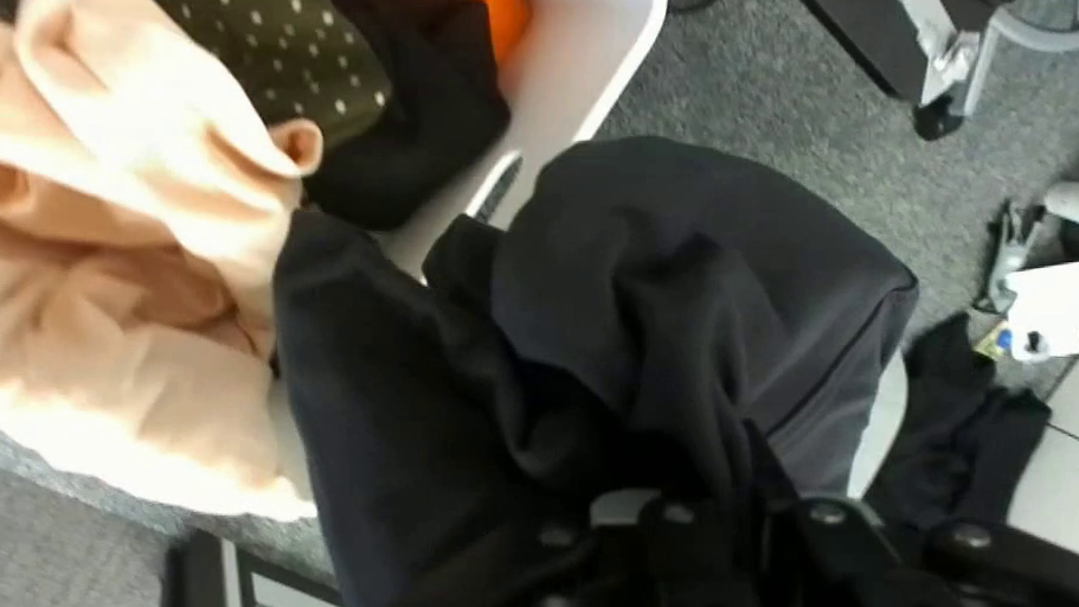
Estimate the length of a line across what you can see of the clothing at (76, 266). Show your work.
Actual size ≈ 18.2 cm
Endpoints: (12, 437), (169, 20)
Size in the image = √((169 - 12)² + (437 - 20)²) = 446 px
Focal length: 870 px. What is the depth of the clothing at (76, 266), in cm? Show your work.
Distance = focal length · actual size / size in the image = 870 · 18.2 / 446 = 35.5 cm
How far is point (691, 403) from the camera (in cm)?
14.0
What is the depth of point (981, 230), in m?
1.579
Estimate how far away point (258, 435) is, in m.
0.411
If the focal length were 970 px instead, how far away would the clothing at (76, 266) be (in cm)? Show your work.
Distance = focal length · actual size / size in the image = 970 · 18.2 / 446 = 39.6 cm
